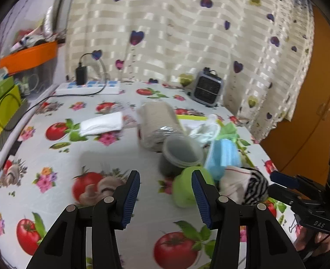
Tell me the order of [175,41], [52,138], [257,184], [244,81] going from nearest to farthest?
[257,184] < [52,138] < [175,41] < [244,81]

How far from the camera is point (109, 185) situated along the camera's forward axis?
20.0 centimetres

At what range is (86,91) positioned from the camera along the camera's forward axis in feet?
1.309

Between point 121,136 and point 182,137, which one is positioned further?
point 121,136

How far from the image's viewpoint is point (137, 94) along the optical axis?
1.573 ft

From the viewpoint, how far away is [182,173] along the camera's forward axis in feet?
0.605

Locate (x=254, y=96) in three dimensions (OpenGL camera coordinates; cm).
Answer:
(52.9, 23.1, -64.6)

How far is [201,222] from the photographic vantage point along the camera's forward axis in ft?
0.600

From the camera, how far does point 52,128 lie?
0.825 feet

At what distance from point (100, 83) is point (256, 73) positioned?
698mm

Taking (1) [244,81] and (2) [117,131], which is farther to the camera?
(1) [244,81]

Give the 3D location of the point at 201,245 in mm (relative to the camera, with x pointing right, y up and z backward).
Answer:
(58, -173, -150)

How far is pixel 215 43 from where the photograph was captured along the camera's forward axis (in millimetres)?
487

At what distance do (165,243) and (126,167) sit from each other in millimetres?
151

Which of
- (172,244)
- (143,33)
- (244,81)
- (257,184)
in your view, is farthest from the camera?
(244,81)

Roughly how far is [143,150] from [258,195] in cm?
25.0

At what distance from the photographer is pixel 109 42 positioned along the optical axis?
409mm

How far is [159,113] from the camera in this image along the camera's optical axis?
280 mm

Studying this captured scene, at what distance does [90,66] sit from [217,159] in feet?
1.893

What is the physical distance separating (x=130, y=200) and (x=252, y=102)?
844 mm

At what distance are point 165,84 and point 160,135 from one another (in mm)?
443

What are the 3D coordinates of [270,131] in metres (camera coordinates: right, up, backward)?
(0.850, 0.031, -0.838)

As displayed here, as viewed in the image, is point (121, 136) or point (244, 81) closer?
point (121, 136)
